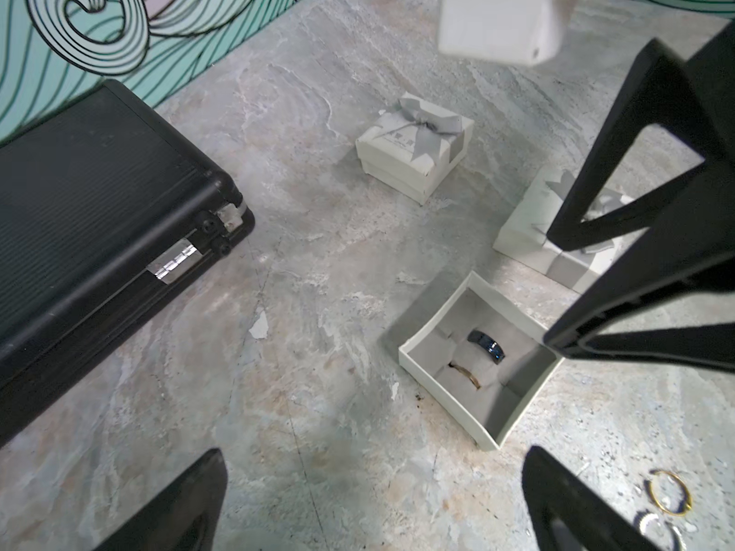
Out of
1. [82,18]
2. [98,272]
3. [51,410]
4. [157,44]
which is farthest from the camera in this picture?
[157,44]

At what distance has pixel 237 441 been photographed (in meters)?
0.206

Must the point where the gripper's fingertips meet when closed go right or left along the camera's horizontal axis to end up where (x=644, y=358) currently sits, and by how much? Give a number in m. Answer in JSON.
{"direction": "right", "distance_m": 0.095}

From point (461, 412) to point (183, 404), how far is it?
0.192 m

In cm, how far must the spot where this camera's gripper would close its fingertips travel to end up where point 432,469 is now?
11.5

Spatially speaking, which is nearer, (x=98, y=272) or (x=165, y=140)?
(x=98, y=272)

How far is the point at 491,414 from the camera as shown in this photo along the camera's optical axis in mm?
179

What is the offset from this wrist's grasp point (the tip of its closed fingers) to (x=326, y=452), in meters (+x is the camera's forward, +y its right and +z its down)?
(0.102, -0.028, 0.054)

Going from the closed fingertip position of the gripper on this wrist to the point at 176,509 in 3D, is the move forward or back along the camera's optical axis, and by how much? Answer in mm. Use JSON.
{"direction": "back", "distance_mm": 25}

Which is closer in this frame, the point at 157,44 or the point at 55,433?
the point at 55,433

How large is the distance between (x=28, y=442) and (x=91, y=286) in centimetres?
12.3

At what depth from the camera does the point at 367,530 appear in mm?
176

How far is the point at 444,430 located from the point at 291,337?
0.123 m

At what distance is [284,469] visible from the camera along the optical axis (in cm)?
19.5

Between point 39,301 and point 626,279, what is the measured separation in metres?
0.302

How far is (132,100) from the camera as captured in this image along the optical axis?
0.287m

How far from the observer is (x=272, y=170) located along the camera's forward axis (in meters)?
0.320

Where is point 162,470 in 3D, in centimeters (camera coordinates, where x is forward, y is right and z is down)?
(20.4, -13.4, 12.0)

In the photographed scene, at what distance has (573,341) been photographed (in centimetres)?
11.4

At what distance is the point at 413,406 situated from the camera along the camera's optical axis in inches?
7.99

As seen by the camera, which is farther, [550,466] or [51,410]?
[51,410]

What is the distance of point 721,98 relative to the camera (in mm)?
78

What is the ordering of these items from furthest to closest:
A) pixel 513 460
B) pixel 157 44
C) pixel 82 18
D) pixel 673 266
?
pixel 157 44 → pixel 82 18 → pixel 513 460 → pixel 673 266

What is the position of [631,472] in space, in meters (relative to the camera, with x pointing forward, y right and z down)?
(0.174, 0.154, 0.107)

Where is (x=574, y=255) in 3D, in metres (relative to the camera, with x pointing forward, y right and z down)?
(0.209, 0.143, -0.013)

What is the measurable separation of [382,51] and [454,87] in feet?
0.375

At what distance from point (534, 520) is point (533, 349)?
12.3cm
